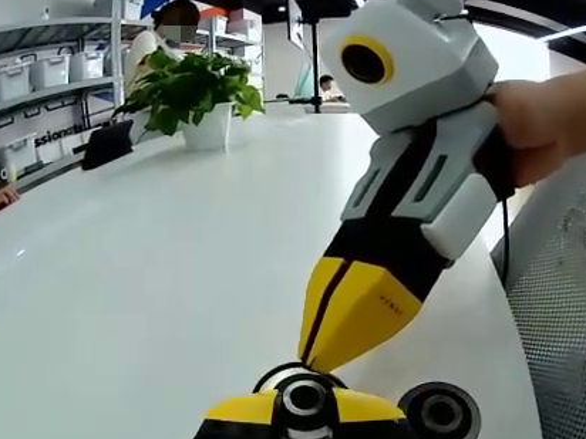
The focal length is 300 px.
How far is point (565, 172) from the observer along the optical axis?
7.49 inches

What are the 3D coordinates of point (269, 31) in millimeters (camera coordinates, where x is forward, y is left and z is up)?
(5085, 524, 3707)

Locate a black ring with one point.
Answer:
(275, 377)

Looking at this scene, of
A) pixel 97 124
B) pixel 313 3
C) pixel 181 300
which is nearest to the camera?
pixel 181 300

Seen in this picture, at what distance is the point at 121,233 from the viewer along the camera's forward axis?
1.098ft

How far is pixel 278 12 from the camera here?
492.7 cm

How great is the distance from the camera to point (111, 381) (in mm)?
140

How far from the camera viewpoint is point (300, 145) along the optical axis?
768 millimetres

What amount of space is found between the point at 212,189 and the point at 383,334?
404 millimetres

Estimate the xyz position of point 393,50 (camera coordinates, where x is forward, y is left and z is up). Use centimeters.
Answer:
(11.2, -4.2, 7.6)

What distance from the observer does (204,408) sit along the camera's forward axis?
129 millimetres

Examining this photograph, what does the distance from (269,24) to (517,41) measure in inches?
187.08

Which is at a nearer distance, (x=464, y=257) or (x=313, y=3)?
(x=464, y=257)

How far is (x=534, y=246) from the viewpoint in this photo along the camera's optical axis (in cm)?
21.4

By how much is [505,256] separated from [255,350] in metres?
0.223

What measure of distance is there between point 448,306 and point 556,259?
0.117 meters

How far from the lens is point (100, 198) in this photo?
0.495 metres

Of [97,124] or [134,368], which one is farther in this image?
[97,124]
